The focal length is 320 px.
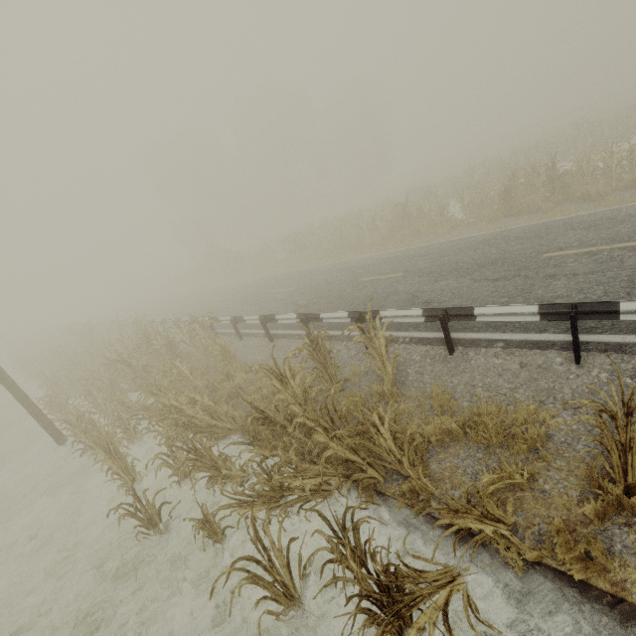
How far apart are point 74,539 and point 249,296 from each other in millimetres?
12186

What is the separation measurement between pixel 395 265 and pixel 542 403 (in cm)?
840

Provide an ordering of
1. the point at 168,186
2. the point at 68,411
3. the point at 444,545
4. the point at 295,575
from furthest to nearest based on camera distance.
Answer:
1. the point at 168,186
2. the point at 68,411
3. the point at 295,575
4. the point at 444,545

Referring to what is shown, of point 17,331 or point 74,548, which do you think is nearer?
point 74,548

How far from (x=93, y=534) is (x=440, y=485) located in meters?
7.46

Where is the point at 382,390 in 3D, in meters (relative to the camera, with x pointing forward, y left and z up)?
(5.88, -1.19, -1.33)

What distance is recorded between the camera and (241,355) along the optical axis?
1081 cm

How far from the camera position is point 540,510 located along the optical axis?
3416mm

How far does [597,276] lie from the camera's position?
6.39 m

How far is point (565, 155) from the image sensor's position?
19.7m

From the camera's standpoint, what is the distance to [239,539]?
5.00 meters

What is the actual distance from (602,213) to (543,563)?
1035 cm

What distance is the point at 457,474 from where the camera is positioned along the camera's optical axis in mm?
4113

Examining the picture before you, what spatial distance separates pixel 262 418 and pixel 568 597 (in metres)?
3.87

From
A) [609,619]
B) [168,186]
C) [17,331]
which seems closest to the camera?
[609,619]

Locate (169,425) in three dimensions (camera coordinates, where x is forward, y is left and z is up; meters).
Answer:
(6.86, 3.20, -2.33)

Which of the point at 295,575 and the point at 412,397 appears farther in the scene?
the point at 412,397

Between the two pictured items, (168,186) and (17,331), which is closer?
(168,186)

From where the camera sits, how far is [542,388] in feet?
15.8

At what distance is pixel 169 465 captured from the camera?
6.32 m
